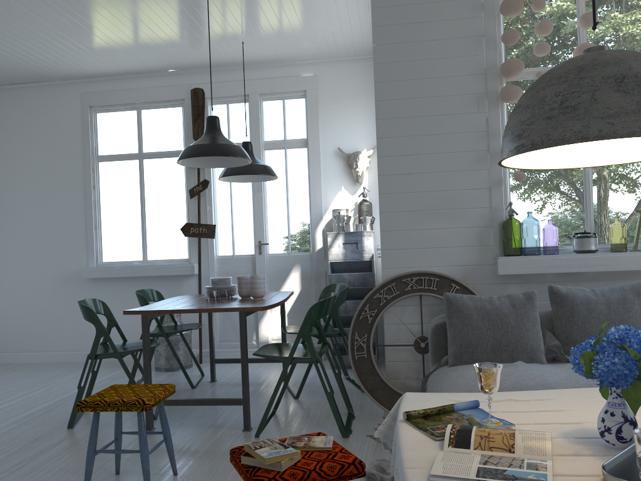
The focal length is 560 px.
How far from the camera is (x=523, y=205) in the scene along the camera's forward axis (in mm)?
4343

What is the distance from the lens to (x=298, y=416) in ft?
14.7

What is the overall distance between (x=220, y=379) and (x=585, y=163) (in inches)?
184

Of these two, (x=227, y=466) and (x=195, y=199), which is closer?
(x=227, y=466)

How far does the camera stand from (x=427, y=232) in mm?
4367

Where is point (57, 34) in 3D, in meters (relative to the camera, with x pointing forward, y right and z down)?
(5.76, -2.73, -2.24)

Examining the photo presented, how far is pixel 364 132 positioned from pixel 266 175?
1377 mm

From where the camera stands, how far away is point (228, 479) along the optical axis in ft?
10.7

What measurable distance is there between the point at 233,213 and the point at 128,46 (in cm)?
225

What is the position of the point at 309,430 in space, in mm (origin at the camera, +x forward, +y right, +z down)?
(4101, -81, 1329)

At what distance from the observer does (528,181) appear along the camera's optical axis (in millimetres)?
4338

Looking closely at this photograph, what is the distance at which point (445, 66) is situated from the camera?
4.34 m

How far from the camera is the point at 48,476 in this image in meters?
3.42

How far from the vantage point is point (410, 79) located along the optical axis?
14.4ft

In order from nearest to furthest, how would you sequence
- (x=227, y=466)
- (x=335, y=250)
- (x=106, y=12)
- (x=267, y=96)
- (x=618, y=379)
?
1. (x=618, y=379)
2. (x=227, y=466)
3. (x=106, y=12)
4. (x=335, y=250)
5. (x=267, y=96)

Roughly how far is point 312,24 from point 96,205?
3641mm

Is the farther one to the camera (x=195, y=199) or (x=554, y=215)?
(x=195, y=199)

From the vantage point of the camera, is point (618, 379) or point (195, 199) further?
point (195, 199)

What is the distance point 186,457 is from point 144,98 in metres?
4.97

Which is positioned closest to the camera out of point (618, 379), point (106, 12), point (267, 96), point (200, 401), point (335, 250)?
point (618, 379)

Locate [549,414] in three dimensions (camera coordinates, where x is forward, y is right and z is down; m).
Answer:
(1.99, 0.82, 0.59)

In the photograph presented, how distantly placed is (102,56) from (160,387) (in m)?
4.67

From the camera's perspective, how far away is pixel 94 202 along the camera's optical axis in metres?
7.23
